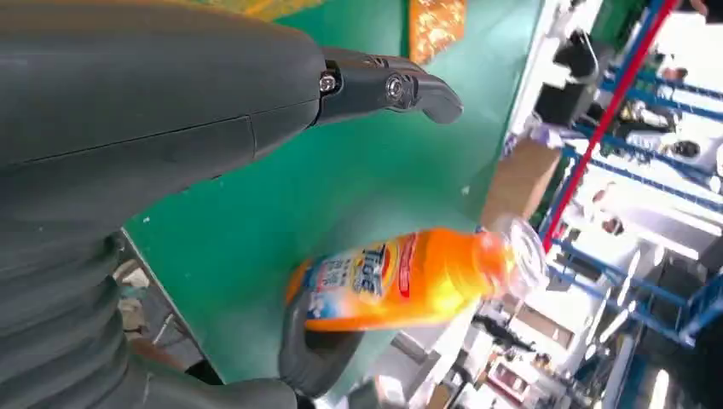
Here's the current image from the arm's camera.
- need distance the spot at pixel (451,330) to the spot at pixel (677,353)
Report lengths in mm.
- About 1917 mm
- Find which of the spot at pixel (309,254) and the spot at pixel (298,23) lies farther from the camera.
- The spot at pixel (309,254)
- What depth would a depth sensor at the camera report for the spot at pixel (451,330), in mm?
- About 1440 mm
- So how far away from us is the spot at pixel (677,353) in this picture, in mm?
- About 2307 mm
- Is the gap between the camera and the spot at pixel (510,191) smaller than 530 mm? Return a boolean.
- False
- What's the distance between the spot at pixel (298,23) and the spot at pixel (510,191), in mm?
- About 699 mm
